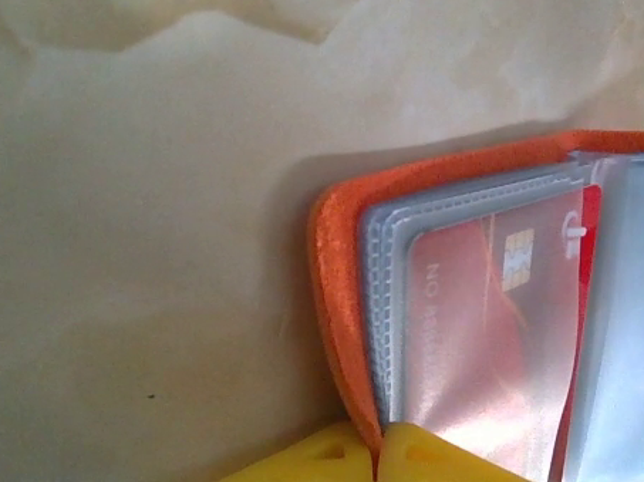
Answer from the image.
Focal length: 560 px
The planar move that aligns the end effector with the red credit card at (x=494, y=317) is 0.021 m to the right and 0.017 m up.
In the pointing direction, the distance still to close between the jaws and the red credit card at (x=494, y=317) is 0.016 m.
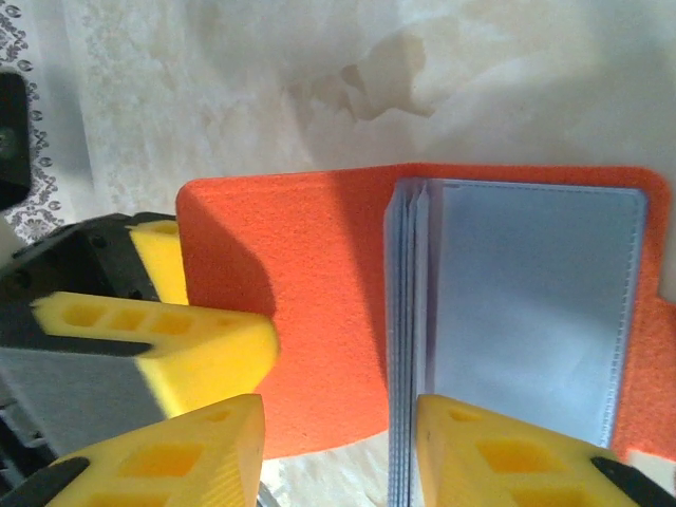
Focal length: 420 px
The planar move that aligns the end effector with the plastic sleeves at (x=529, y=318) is 0.052 m to the right and 0.008 m up.
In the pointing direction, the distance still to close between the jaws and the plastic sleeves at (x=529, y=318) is 0.026 m.
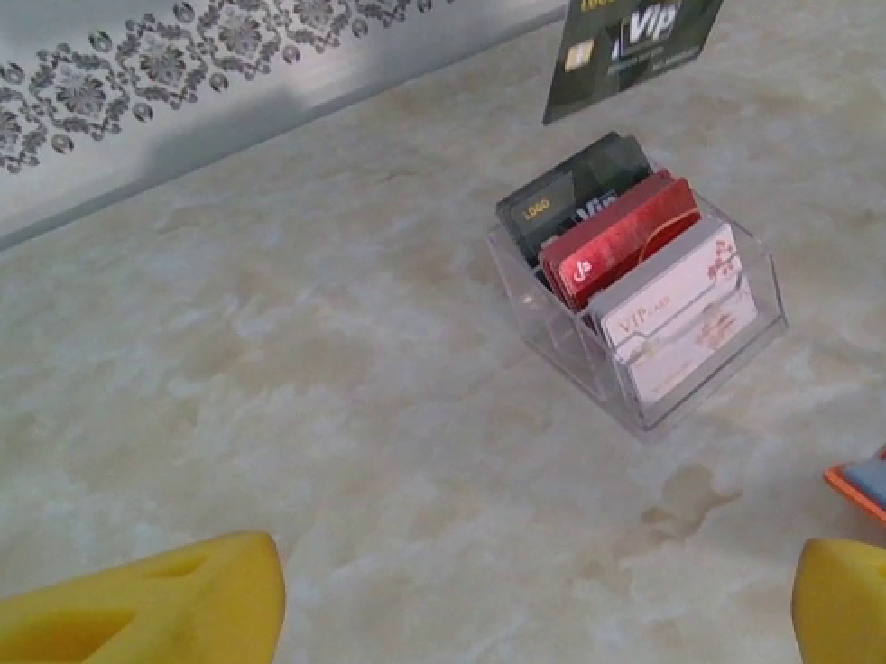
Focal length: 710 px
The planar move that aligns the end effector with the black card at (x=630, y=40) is 0.033 m to the right and 0.049 m up.
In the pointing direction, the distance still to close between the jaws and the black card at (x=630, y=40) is 0.198 m.
